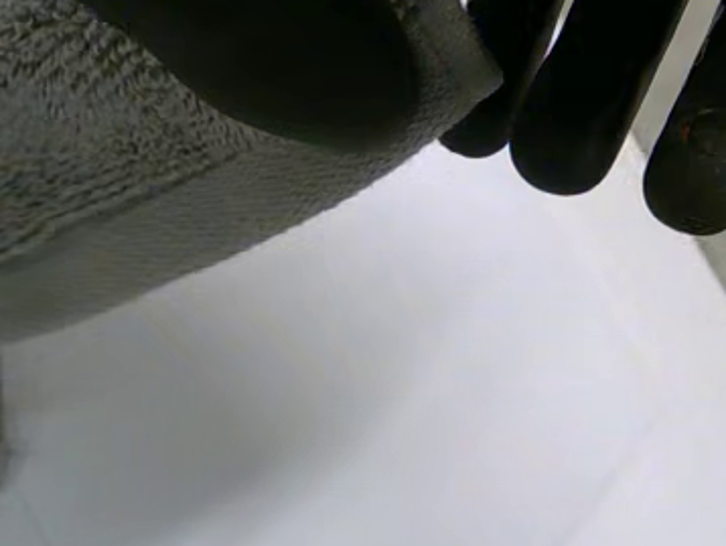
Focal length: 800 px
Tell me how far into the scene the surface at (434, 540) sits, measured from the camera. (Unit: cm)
37.1 cm

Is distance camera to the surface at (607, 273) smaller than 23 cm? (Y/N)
N

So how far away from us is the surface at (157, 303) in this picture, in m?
0.334 m

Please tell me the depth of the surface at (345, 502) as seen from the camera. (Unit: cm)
35.1 cm

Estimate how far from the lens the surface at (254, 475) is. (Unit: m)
0.330 m

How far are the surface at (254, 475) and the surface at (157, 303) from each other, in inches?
3.1 in

